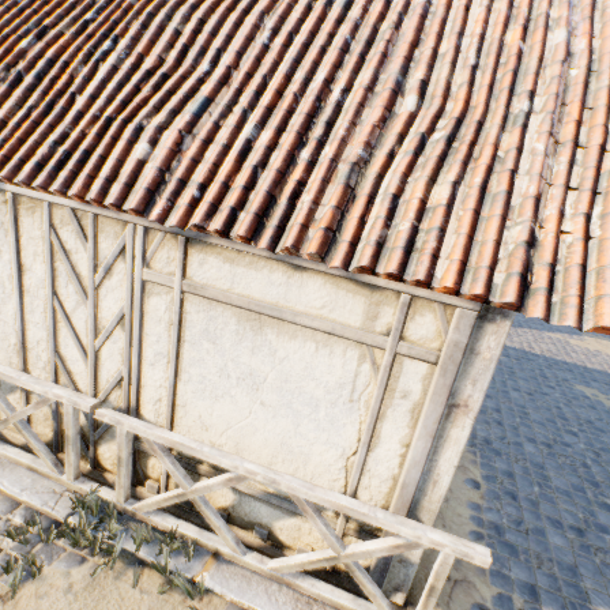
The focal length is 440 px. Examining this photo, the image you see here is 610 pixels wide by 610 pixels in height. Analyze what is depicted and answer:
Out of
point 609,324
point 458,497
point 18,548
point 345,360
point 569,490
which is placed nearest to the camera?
point 609,324

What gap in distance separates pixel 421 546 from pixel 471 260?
7.00ft

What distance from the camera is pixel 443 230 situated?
10.1ft

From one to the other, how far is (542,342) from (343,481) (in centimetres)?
1091

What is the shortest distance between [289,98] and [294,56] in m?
0.58

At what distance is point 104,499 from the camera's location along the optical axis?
4128mm

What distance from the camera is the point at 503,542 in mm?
4794

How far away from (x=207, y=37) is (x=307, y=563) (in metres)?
4.99

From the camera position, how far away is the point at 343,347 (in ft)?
11.0

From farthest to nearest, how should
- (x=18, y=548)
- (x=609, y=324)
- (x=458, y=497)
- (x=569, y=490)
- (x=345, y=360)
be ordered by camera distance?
1. (x=569, y=490)
2. (x=458, y=497)
3. (x=18, y=548)
4. (x=345, y=360)
5. (x=609, y=324)

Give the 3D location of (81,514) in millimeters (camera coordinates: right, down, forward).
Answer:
(-2083, 1954, 3893)

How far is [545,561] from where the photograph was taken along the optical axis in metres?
4.64

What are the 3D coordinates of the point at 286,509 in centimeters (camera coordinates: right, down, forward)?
(-17, 189, 386)

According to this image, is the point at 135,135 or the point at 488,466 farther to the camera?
the point at 488,466

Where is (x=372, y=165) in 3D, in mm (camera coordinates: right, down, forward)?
(528, -1078, 3514)

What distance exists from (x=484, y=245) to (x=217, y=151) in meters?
2.23

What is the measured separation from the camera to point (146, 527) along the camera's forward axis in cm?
385

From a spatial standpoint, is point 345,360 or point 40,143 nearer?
point 345,360

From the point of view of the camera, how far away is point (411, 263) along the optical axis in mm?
3001

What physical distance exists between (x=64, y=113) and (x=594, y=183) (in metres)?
4.47

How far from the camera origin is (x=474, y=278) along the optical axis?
2.88 metres

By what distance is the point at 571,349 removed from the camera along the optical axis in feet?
40.4
